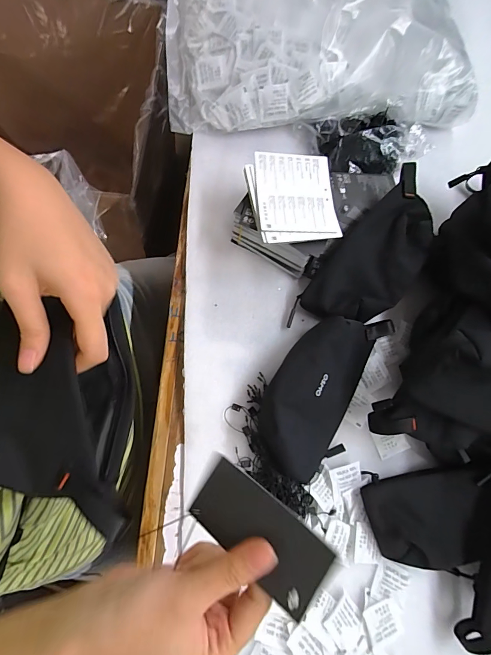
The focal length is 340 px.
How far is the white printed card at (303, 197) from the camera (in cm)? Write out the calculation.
Edges: (297, 154), (297, 241)
Physical size ≈ 10.1 cm
Size in pixels = 241 − 154 = 87 px
Distance = focal length × physical size ÷ size in pixels = 340 × 10.1 ÷ 87 = 39.5 cm
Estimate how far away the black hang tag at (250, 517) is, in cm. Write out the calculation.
Edges: (206, 478), (318, 589)
Physical size ≈ 9.4 cm
Size in pixels = √((318 − 206)² + (589 − 478)²) = 158 px
Distance = focal length × physical size ÷ size in pixels = 340 × 9.4 ÷ 158 = 20.2 cm
